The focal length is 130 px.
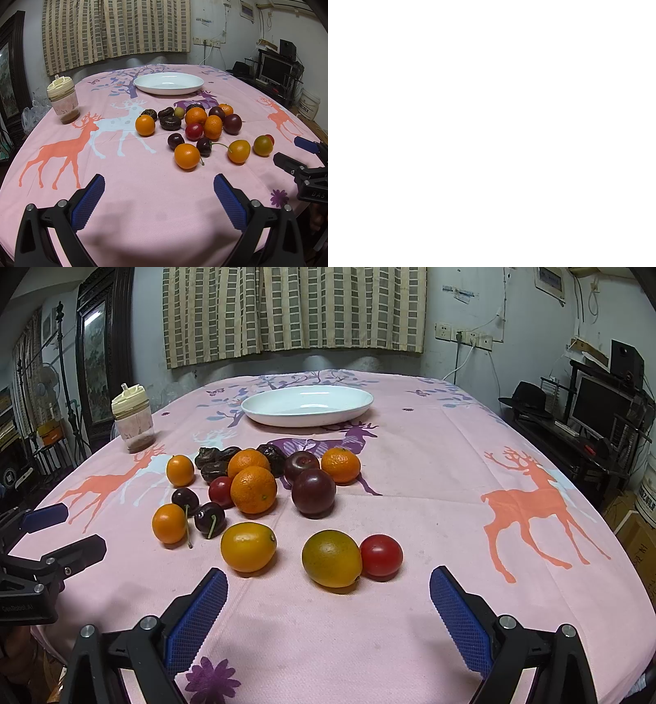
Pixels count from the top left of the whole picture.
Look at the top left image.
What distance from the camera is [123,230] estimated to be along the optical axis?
11.6 cm

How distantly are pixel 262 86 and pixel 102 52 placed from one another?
1.386 meters

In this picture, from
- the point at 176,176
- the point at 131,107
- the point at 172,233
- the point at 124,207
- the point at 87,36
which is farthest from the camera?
the point at 87,36

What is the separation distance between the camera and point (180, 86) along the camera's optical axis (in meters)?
0.493

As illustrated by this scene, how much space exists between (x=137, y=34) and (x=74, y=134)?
1.106 m

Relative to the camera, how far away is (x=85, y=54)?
0.849m

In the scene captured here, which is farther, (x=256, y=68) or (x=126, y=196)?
(x=256, y=68)

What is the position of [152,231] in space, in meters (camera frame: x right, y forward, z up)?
(-0.012, 0.117, -0.107)

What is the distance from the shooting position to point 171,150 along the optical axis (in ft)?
0.724

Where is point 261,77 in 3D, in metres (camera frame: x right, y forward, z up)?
(1.254, 1.266, 0.720)

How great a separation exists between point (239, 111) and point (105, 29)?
1144 mm

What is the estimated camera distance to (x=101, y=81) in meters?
0.588

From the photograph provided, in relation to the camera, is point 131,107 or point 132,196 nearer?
point 132,196

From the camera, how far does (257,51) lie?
1.170 metres

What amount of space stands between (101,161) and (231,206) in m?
0.197

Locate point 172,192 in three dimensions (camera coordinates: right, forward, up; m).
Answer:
(0.012, 0.159, -0.076)

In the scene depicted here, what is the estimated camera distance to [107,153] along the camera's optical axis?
0.706 ft

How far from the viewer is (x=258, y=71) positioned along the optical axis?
126.9cm

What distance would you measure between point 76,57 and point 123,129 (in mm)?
1199

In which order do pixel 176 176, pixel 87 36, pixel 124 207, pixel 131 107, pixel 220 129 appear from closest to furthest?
pixel 124 207, pixel 176 176, pixel 220 129, pixel 131 107, pixel 87 36

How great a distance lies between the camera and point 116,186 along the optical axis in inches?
6.46

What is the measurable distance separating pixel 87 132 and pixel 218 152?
0.270 meters
